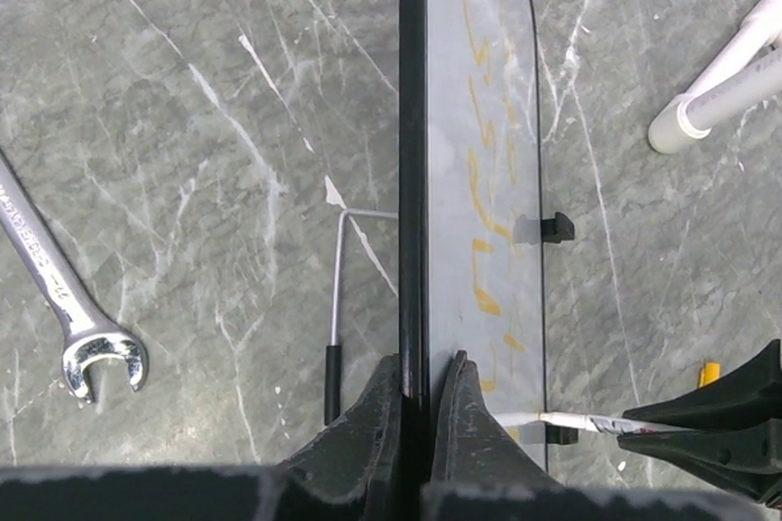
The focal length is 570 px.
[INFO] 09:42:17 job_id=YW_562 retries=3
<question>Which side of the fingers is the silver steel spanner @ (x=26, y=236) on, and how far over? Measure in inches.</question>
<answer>left 9.7 in</answer>
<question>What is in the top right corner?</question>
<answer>It is a white, tube-shaped object that looks like plastic pipe.</answer>
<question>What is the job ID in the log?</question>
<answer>The job ID is YW_562.</answer>
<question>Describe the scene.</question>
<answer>A dark gripper is at the bottom of the view, over a gray marble-patterned surface, with a long gray panel with a black edge and yellow marks between its jaws. A silver wrench lies on the left, and a bent metal rod with a black handle is near the middle. On the right, another black gripper holds a thin white stick-like item, with white tube-shaped parts above it.</answer>
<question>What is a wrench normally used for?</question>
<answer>It is used for tightening or loosening nuts and bolts.</answer>
